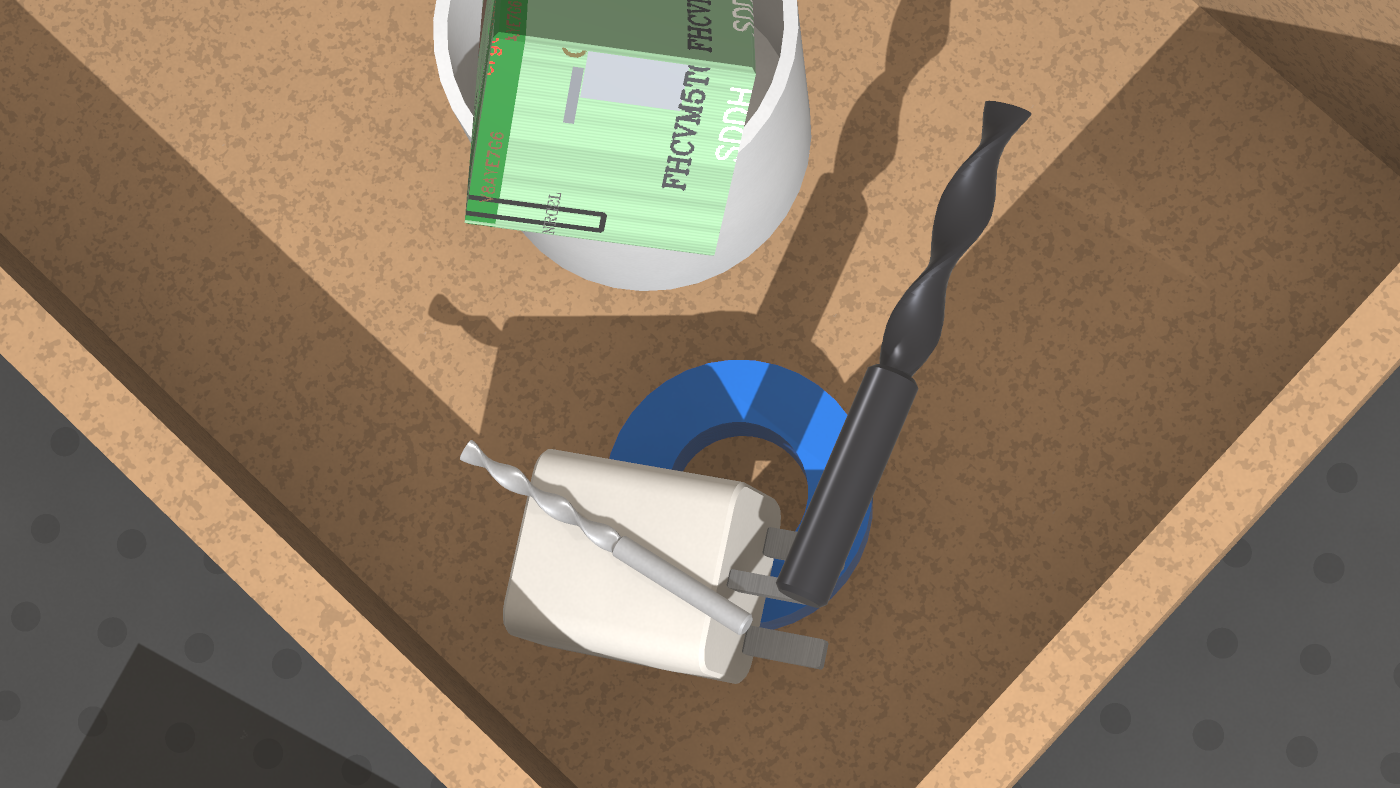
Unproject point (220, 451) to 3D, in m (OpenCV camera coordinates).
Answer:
(-0.109, 0.013, 0.655)

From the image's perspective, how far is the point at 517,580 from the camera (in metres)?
0.621

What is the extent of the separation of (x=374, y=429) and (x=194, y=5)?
0.380 feet

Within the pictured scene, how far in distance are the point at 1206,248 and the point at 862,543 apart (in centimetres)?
10.9

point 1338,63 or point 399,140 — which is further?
point 399,140

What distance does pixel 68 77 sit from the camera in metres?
0.704

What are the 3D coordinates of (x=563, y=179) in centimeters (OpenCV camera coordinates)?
(-2.4, -3.7, 50.2)

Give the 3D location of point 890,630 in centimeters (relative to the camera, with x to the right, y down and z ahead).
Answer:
(4.4, 5.5, 66.5)

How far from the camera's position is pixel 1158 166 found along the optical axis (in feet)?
2.233

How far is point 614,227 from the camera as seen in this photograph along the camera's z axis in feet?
1.669

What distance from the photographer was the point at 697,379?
2.164 feet

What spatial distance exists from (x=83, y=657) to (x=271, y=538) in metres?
0.140

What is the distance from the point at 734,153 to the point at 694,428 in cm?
16.7

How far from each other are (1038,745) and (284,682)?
0.209 metres

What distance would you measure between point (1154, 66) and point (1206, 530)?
0.568ft

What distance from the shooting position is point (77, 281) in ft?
2.278

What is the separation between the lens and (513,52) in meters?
0.484

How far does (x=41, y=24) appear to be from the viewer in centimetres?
70.7

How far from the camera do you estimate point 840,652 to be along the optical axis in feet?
2.181
